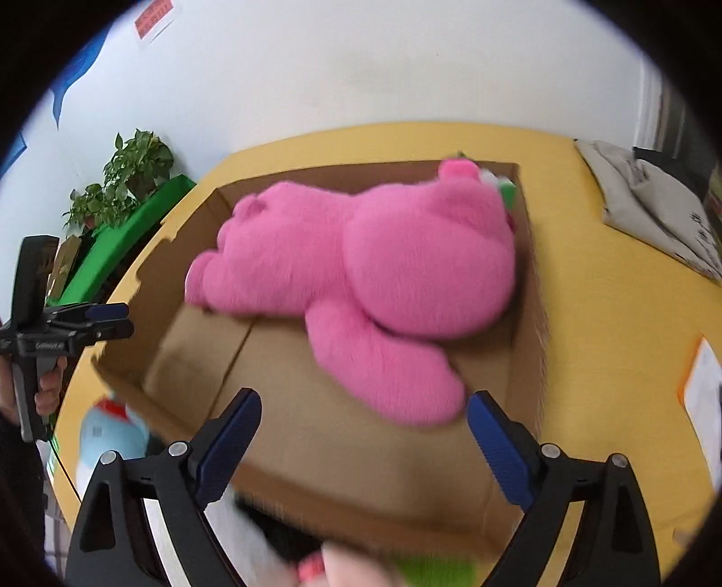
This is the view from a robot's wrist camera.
**Question:** Can you tell how far the point at [575, 375] is from the camera?
1. 0.194 m
2. 0.309 m
**Answer:** 1. 0.194 m

**Question:** Can you tell how far the point at [397, 284] is from the camera?
1. 0.734 m
2. 0.302 m
3. 0.471 m
4. 0.194 m
**Answer:** 4. 0.194 m

**Question:** Can you tell how far the point at [169, 225] is from the camera?
1. 0.583 m
2. 0.363 m
**Answer:** 1. 0.583 m

**Question:** Can you tell how far the point at [162, 413] is from the camera?
1. 0.627 m
2. 0.227 m
3. 1.043 m
4. 0.377 m
**Answer:** 2. 0.227 m

**Question:** Can you tell how far the point at [302, 294] is from the camera?
1. 0.427 m
2. 0.235 m
3. 0.071 m
4. 0.129 m
**Answer:** 2. 0.235 m

**Question:** Can you tell how far the point at [402, 319] is from the camera?
1. 0.205 m
2. 0.097 m
**Answer:** 1. 0.205 m

**Question:** Checking: how far is the point at [141, 219] from my camera right now?
1. 0.391 m
2. 0.814 m
3. 0.090 m
4. 0.187 m
**Answer:** 2. 0.814 m

**Question:** What's the spatial distance between the point at [141, 219] and the point at [397, 284]?
1. 1.167 m
2. 0.631 m
**Answer:** 1. 1.167 m

